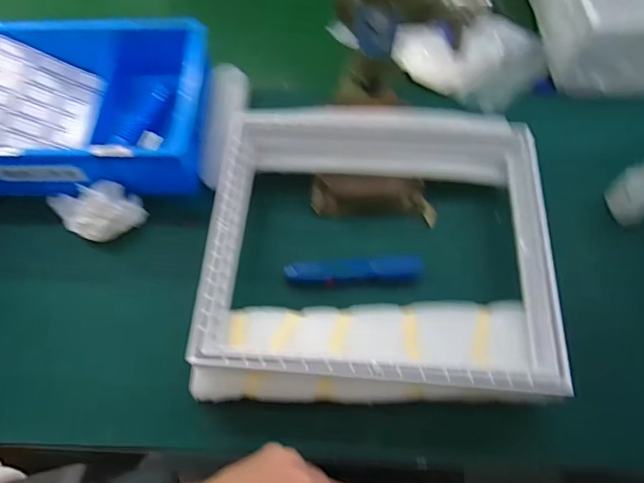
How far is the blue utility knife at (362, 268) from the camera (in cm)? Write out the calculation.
Edges: (283, 272), (424, 268)
True size across the view: about 15.0 cm
Apparent size = sqrt((424 - 283)^2 + (272 - 268)^2) = 141 px
Focal length: about 460 px
Distance from the camera = focal length * true size / apparent size = 460 * 15.0 / 141 = 48.9 cm
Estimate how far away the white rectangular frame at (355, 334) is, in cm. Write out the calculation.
Edges: (197, 285), (558, 285)
True size across the view: about 36.7 cm
Apparent size = 558 - 197 = 361 px
Distance from the camera = focal length * true size / apparent size = 460 * 36.7 / 361 = 46.8 cm
